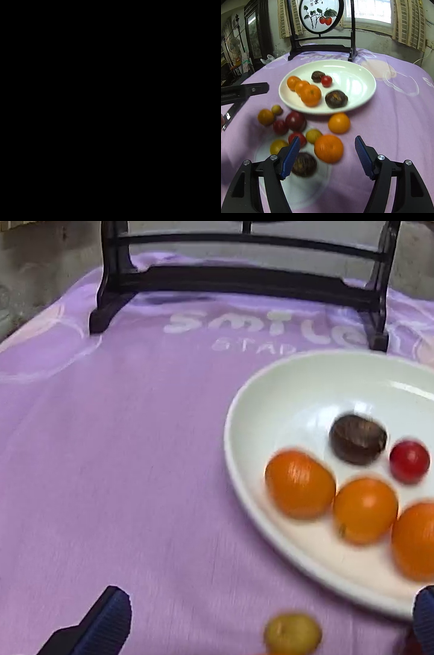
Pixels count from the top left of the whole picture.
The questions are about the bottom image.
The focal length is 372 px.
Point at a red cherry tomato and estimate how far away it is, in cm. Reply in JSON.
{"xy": [409, 460], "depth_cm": 24.2}
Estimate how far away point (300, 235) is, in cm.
85.5
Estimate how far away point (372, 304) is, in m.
0.405
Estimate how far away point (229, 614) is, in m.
0.189
